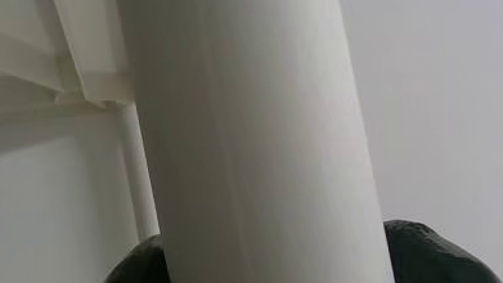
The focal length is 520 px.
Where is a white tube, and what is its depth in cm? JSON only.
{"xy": [255, 131], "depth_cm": 6.6}
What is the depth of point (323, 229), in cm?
6.7
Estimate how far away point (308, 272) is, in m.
0.066
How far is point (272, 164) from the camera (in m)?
0.066
